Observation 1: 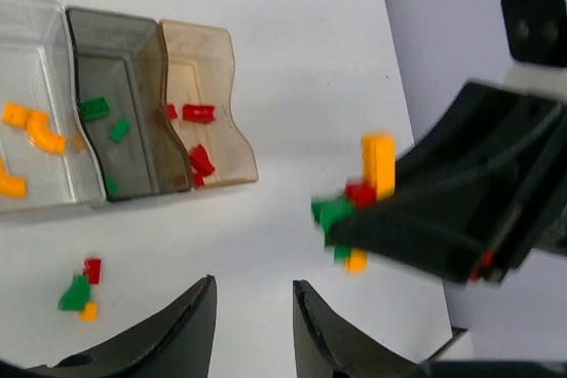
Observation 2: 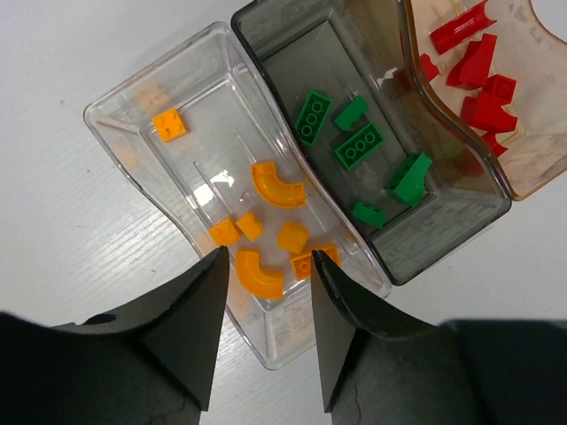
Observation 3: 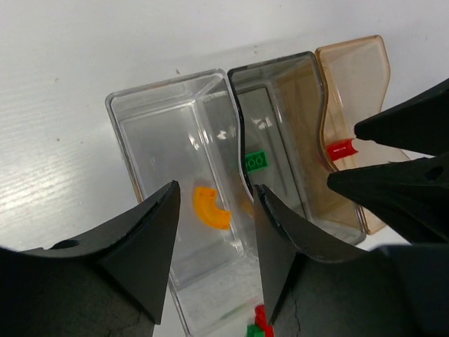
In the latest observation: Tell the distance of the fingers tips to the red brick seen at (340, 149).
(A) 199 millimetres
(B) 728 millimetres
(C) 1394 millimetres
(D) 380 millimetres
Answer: A
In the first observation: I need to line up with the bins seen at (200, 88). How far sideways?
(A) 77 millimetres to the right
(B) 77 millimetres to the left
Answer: B
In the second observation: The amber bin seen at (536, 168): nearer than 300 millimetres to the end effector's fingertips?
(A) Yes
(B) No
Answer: A
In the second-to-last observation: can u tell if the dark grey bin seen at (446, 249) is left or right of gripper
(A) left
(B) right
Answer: B
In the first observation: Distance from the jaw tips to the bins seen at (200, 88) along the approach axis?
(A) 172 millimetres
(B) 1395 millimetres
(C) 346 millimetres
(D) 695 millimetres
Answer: C
